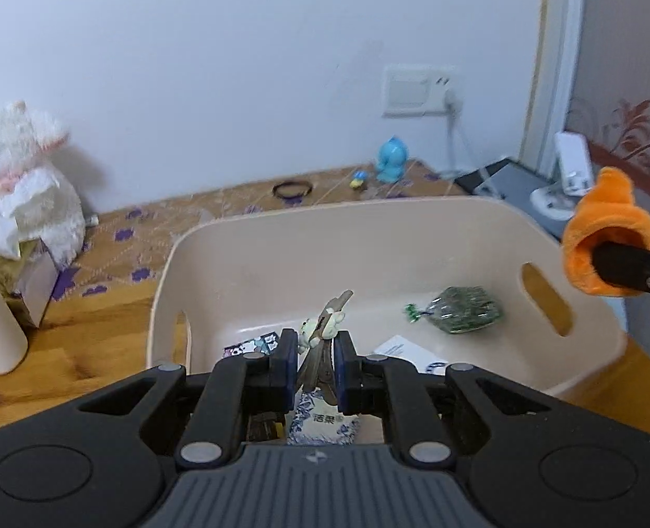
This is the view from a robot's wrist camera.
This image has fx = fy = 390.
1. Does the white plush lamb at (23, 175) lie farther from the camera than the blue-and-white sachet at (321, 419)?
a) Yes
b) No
a) Yes
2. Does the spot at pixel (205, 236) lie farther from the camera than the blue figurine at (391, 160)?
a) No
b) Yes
a) No
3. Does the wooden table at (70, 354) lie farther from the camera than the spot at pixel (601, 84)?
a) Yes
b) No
b) No
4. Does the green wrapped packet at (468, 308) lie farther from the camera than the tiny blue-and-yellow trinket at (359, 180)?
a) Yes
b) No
b) No
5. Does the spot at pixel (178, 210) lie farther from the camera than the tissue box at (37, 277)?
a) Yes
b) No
a) Yes
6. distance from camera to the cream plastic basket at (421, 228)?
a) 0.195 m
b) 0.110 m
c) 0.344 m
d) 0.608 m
c) 0.344 m
